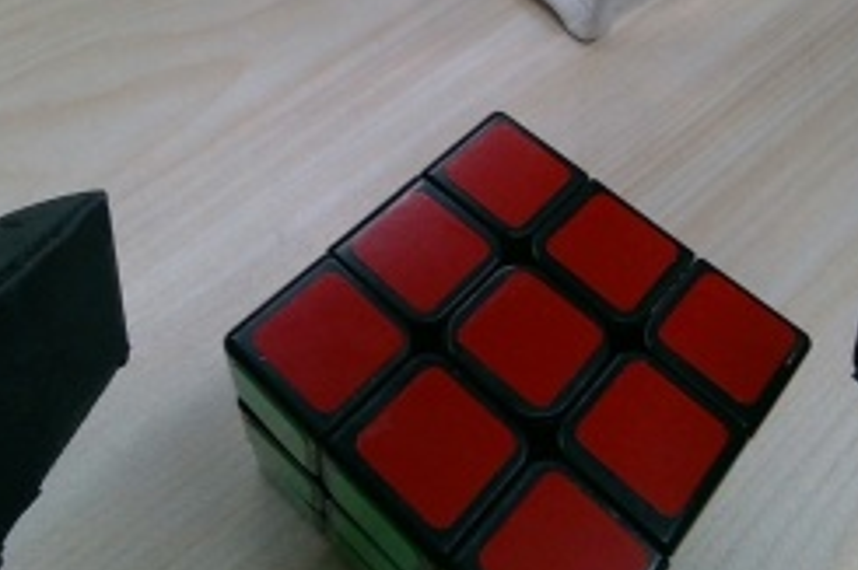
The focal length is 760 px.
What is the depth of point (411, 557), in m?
0.092
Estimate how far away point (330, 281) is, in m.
0.103
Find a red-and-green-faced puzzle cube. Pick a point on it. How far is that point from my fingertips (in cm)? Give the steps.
Where the fingertips would meet: at (485, 232), depth ≈ 11.4 cm
Red-and-green-faced puzzle cube: at (509, 368), depth ≈ 9.7 cm
Forward = object depth − fingertip depth = 9.7 − 11.4 = -1.7 cm
Right of the fingertips ≈ 0.2 cm
Down from the fingertips ≈ 1.6 cm
Total distance = √(forward² + right² + down²) = √((-1.7)² + 0.2² + 1.6²) = 2.3 cm
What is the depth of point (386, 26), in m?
0.212
